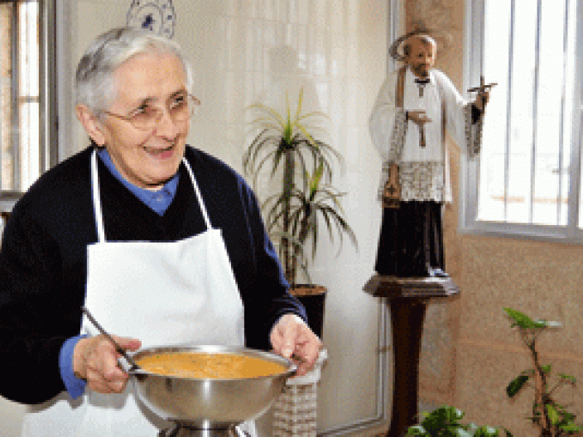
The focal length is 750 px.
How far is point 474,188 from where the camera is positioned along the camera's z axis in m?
4.33

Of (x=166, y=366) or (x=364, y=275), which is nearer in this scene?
(x=166, y=366)

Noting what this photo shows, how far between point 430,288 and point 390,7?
1752 mm

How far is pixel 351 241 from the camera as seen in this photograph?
13.9ft

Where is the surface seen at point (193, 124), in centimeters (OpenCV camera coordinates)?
(-44, -42, 338)

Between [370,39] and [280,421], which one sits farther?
[370,39]

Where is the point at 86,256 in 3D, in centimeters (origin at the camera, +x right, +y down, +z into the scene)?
(-41, 8, 152)

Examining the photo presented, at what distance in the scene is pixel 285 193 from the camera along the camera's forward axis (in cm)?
356

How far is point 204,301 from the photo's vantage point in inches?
64.4

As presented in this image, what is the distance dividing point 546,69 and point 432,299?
4.56 ft

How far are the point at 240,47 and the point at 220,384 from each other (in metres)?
2.74

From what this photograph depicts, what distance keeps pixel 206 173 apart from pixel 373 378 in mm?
3071

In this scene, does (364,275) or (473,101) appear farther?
(364,275)

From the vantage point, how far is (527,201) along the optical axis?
4.10 metres

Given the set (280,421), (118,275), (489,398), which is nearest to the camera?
(118,275)

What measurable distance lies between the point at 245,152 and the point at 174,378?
8.68 feet

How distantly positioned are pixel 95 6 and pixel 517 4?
7.69 ft

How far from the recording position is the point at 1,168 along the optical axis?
2.75 meters

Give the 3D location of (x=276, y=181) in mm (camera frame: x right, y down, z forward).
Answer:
(-77, -185, 3771)

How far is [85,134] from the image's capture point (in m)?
2.98

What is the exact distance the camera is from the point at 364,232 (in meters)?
4.35

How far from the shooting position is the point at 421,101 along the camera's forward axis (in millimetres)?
3690

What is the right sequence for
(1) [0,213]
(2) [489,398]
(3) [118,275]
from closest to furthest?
(3) [118,275] < (1) [0,213] < (2) [489,398]
